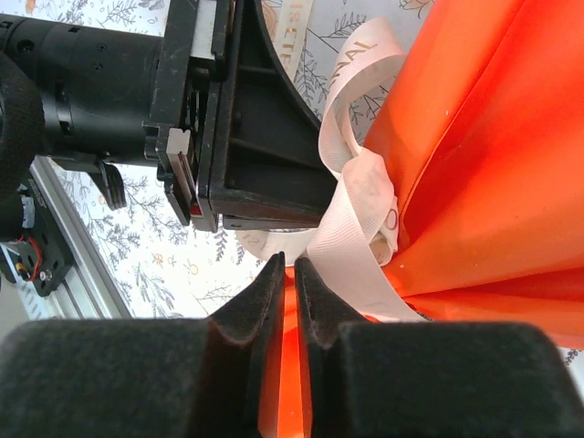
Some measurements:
Find the depth of pixel (59, 28). In cm, please. Return JSON.
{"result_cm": 13.9}

Find the depth of pixel (204, 64). In cm, please. Return JSON.
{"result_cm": 13.6}

Find the depth of pixel (389, 359). In cm, please. Return JSON.
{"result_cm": 3.2}

Find the depth of pixel (352, 230). In cm, please. Return JSON.
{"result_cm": 12.7}

Find the depth of pixel (391, 126). In cm, please. Return JSON.
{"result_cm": 14.8}

Find the depth of pixel (380, 66). In cm, please. Return JSON.
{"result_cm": 15.7}

Where along the depth axis is pixel (483, 57), counting from the camera? In cm, please. Return JSON.
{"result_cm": 11.5}

What distance is there between pixel (389, 359) and pixel (483, 57)? In cm, please. Return JSON.
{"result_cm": 11.8}

